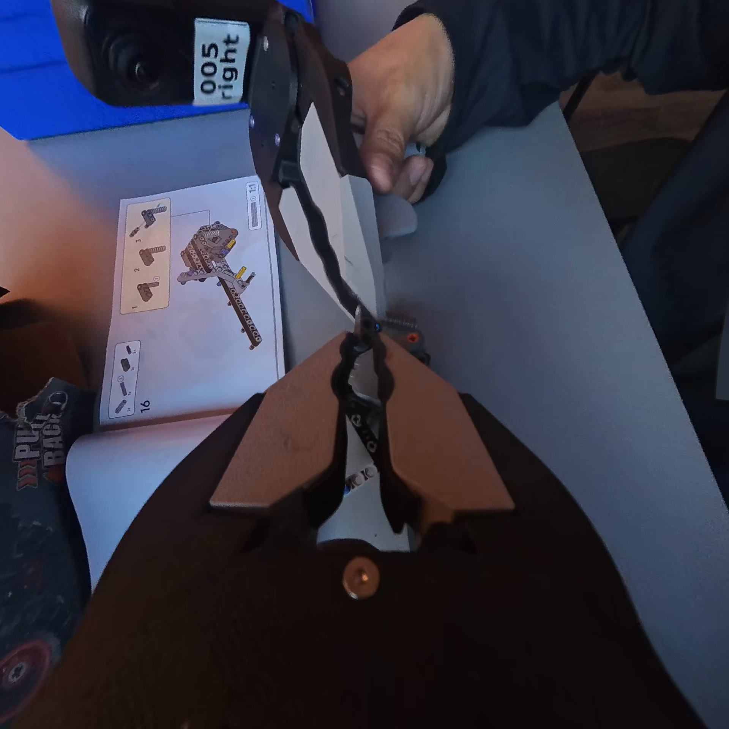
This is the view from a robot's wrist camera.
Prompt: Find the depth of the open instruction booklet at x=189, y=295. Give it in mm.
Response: 230

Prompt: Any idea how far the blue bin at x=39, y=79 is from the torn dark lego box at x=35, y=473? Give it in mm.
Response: 295

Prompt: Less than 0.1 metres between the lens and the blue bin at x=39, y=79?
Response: no

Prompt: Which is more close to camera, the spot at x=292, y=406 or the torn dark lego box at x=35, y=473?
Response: spot at x=292, y=406

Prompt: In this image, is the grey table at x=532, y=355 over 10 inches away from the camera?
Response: no

